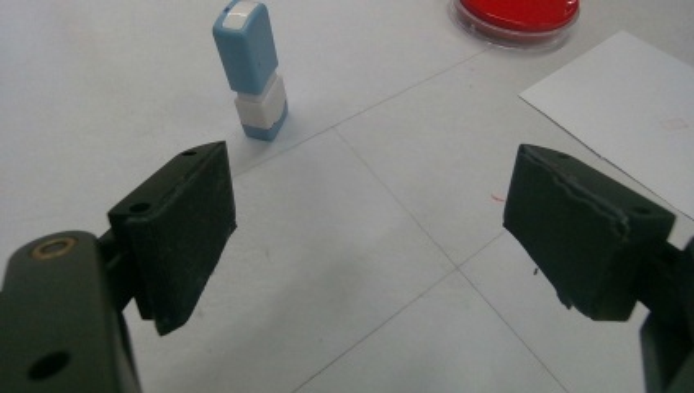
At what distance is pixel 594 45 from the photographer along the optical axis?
223 mm

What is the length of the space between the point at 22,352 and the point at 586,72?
0.263 m

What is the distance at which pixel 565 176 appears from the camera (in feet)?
0.261

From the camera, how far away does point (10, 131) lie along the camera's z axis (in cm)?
17.4

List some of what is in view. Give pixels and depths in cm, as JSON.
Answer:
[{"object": "stamp", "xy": [252, 69], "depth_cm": 14.1}]

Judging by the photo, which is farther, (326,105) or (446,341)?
(326,105)

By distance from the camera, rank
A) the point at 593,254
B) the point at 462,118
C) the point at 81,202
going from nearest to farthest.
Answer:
the point at 593,254
the point at 81,202
the point at 462,118

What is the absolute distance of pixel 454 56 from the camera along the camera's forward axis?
8.40 inches

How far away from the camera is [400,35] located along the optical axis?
0.222 meters

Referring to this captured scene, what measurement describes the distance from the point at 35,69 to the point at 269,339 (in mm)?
204

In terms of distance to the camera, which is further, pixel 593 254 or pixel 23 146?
pixel 23 146

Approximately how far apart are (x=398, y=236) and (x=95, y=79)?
0.186 meters

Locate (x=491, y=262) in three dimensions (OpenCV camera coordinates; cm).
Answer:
(6.0, 2.7, 14.7)

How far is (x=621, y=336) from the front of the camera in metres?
0.133

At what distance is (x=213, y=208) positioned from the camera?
0.301ft

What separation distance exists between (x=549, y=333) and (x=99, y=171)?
0.671 ft

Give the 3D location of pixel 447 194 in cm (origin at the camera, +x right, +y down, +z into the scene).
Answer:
(4.6, -0.1, 16.3)

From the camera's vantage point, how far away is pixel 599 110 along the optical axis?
0.193 m
